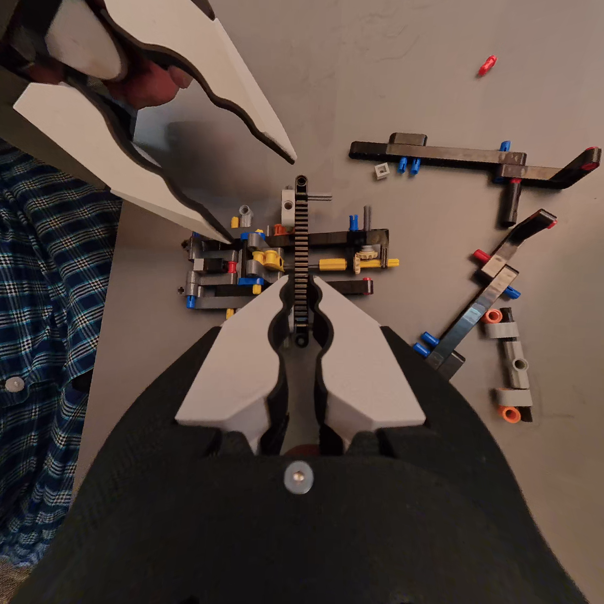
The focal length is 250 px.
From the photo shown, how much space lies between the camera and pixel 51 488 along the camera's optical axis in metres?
0.188

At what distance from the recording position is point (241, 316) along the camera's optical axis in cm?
9.9

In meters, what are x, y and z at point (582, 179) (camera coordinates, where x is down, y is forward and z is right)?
(-0.070, 0.146, 0.162)

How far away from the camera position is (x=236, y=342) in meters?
0.087

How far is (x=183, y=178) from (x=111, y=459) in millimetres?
201

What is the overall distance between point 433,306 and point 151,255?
0.664 feet

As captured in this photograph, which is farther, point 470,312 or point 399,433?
point 470,312

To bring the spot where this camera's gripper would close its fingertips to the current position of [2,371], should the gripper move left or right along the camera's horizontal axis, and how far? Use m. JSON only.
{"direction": "left", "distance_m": 0.191}

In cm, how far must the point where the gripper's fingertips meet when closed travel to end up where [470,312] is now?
9.6

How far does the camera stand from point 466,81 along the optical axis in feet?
0.550

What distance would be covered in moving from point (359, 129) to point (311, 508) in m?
0.209

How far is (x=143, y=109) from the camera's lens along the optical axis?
216 mm

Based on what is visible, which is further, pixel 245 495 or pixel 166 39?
pixel 166 39

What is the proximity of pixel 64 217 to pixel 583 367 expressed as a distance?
0.363m

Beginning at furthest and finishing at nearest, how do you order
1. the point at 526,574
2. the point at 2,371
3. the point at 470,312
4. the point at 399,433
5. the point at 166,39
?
the point at 2,371, the point at 470,312, the point at 166,39, the point at 399,433, the point at 526,574

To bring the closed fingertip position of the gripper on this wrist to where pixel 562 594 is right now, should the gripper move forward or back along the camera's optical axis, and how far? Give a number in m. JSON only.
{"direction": "back", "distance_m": 0.113}

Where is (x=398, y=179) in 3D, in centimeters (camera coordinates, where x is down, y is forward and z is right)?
(-8.1, 16.7, 6.3)

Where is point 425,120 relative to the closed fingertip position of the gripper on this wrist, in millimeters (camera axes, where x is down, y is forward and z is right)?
(-106, 17, 82)

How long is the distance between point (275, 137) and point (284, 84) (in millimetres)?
100

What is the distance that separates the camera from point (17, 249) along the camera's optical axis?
0.618 feet

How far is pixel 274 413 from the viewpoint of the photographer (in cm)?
7.2

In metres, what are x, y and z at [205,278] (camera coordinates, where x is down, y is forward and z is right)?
(-0.016, 0.170, -0.065)

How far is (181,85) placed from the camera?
0.535ft

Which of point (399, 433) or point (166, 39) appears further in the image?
point (166, 39)

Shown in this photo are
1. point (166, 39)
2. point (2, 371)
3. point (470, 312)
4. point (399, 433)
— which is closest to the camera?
point (399, 433)

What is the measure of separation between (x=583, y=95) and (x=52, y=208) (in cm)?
37.8

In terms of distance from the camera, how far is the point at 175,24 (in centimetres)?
10.5
